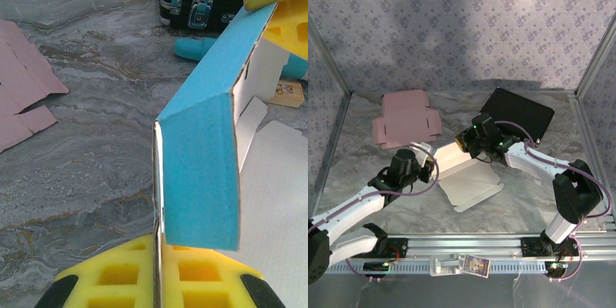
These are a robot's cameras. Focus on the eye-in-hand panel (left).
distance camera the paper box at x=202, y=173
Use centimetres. 6.3 cm
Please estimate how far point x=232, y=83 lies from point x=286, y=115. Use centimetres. 28.1 cm
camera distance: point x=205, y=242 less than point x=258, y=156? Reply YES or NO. YES
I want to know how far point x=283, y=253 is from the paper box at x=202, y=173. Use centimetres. 20.5 cm
